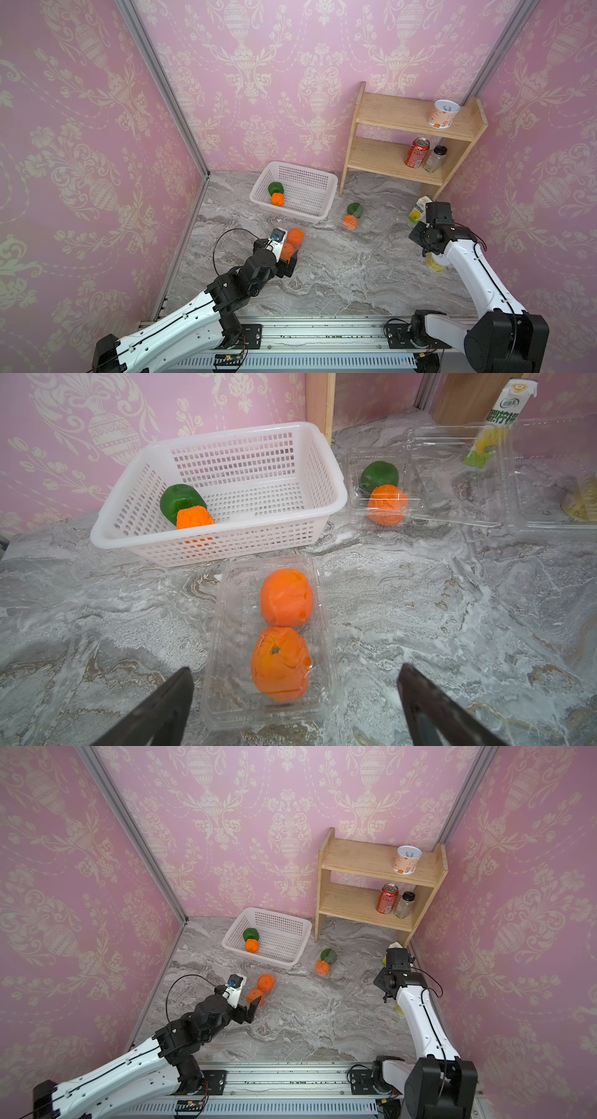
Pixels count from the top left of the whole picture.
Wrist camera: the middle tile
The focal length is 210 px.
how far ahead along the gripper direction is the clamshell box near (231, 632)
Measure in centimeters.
15.7 centimeters
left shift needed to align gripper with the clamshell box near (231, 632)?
yes
